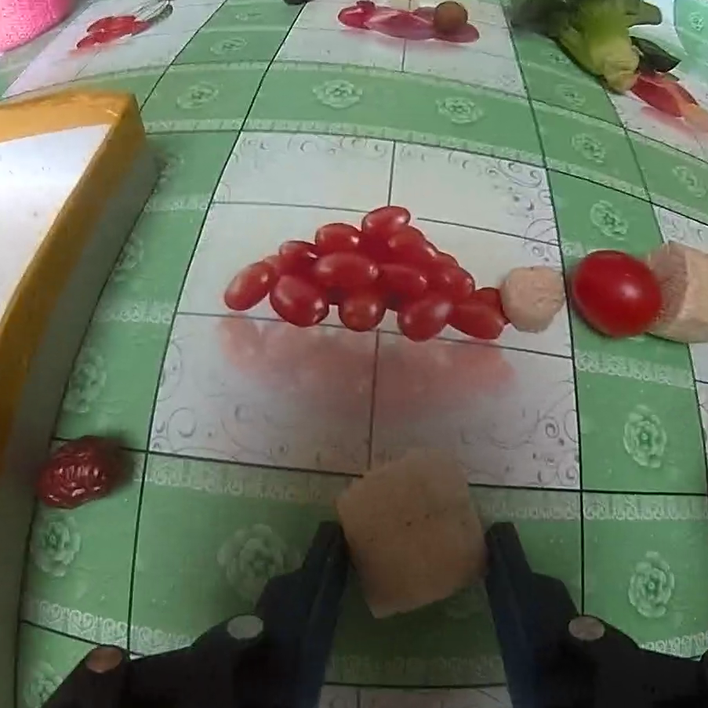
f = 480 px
The distance of the tomato @ (614, 287) from the small beige chunk @ (409, 517) is about 9.9 cm.
A gripper closing on the small beige chunk @ (409, 517) needs an opening of about 3.1 cm.
